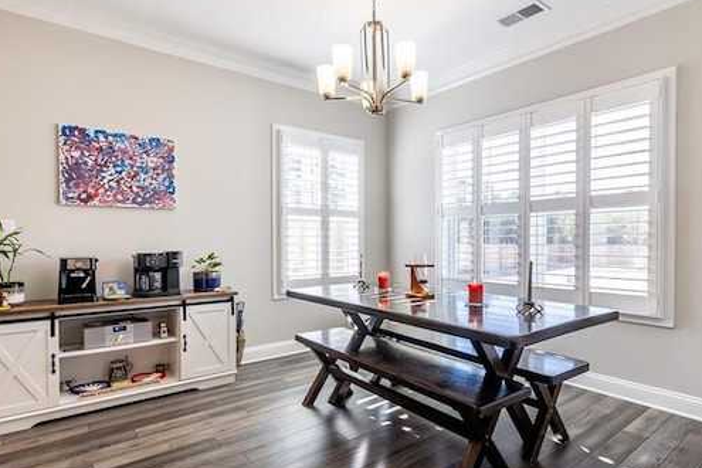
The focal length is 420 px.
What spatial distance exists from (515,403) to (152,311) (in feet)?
9.27

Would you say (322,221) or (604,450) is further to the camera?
(322,221)

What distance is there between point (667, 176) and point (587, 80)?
1007mm

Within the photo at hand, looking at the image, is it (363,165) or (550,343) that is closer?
(550,343)

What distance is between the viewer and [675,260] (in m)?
2.81

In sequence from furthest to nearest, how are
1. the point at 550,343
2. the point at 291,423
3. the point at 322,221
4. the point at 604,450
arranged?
the point at 322,221 → the point at 550,343 → the point at 291,423 → the point at 604,450

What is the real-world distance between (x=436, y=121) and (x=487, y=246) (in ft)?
5.04

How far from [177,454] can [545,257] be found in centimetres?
308

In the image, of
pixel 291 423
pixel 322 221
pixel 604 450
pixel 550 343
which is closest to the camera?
pixel 604 450

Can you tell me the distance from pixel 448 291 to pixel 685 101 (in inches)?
81.8

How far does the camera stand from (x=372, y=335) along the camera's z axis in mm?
3163

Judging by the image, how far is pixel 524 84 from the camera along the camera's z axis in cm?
377

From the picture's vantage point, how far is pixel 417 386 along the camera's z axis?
7.26 feet

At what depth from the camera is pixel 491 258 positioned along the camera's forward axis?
13.1ft

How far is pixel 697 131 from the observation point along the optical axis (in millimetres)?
2731

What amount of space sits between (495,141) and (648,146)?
1313 millimetres

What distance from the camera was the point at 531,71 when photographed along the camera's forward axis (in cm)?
372

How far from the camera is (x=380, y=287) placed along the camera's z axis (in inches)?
119

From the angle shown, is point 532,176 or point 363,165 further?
point 363,165

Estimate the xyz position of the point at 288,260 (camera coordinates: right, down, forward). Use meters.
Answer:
(-0.64, 0.28, 4.40)

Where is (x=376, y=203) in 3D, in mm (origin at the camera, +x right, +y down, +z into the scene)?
(324, -367, 5153)

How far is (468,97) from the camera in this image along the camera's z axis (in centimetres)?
428

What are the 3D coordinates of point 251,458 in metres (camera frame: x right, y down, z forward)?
(-0.55, 1.27, 2.37)
